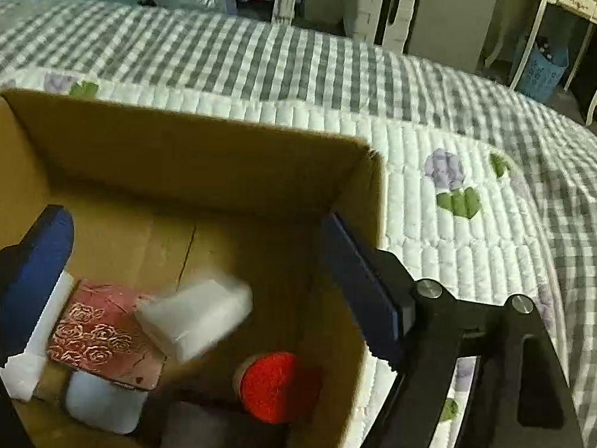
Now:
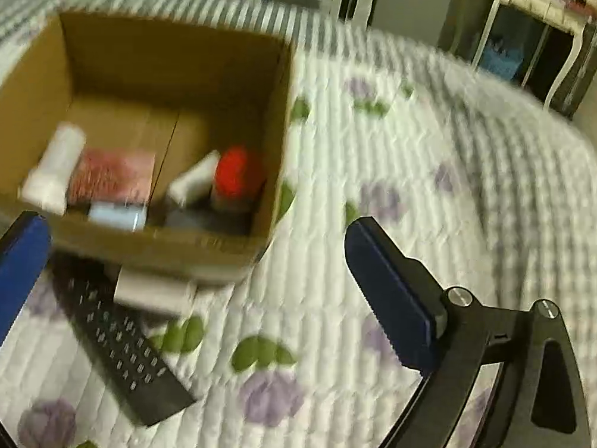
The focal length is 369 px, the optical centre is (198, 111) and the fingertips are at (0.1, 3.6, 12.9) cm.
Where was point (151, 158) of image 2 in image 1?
[156, 306]
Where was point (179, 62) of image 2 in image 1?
[192, 162]
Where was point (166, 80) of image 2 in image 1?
[175, 181]
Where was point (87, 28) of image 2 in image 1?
[48, 114]
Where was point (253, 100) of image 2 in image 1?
[306, 215]
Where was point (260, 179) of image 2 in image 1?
[313, 381]
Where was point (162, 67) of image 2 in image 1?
[166, 166]
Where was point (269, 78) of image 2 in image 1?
[334, 190]
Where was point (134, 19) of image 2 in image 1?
[110, 103]
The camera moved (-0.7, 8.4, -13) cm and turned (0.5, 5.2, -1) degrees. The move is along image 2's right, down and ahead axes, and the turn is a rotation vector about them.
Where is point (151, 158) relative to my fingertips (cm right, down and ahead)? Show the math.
Same point in image 1: (156, 306)
Lens distortion: too large to triangulate
Depth by eye ≈ 33.8 cm
Right of the camera = (x − centre x) × depth / focal length = (151 − 198) × 33.8 / 369 = -4.3 cm
Down from the camera = (y − centre y) × depth / focal length = (158 − 111) × 33.8 / 369 = 4.3 cm
Offset = (right, down, depth) − fingertips = (-4.3, 4.3, 33.8) − (0.1, 3.6, 12.9) = (-4.4, 0.7, 20.9) cm
Would closing now pinch that exact spot? no
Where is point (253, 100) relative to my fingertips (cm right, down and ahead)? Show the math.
Same point in image 1: (306, 215)
Lens distortion: small
With the camera's turn undone = (306, 215) rotated by (-0.5, -5.2, 1) degrees = (269, 218)
Parallax in y = 218 − 100 = 118 px
Pixels from centre = 218 − 111 = 107 px
Depth = (focal length × move down − pixels from centre × move ahead) / parallax = (369 × 8.4 − 107 × (-13)) / 118 = (3099.6 − (-1391)) / 118 = 4490.6 / 118 = 38.1 cm
Right of the camera = (x − centre x) × depth / focal length = (253 − 198) × 38.1 / 369 = 5.7 cm
Down from the camera = (y − centre y) × depth / focal length = (100 − 111) × 38.1 / 369 = -1.1 cm
Offset = (right, down, depth) − fingertips = (5.7, -1.1, 38.1) − (0.1, 3.6, 12.9) = (5.6, -4.7, 25.2) cm
Would closing now pinch that exact spot? no
